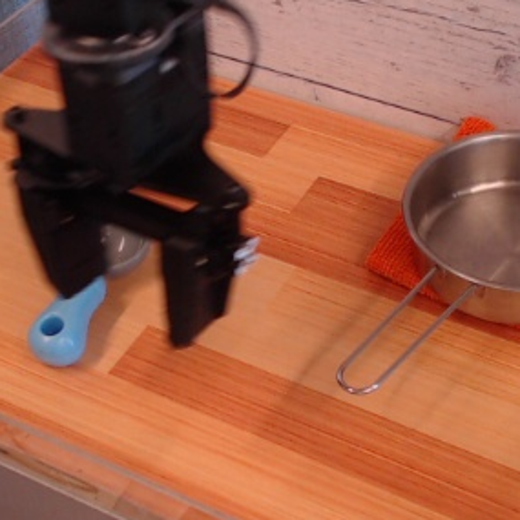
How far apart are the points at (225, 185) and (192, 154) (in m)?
0.023
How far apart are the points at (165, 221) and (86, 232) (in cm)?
5.5
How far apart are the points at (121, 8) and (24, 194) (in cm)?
9.2
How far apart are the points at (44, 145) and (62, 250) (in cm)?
4.5
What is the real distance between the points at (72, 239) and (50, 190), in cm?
2.6
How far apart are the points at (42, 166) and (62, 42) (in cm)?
6.7
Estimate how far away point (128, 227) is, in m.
0.385
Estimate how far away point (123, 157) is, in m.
0.358
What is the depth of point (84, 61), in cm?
33.3
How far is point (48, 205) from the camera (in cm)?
39.2
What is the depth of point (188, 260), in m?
0.361
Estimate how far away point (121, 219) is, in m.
0.385
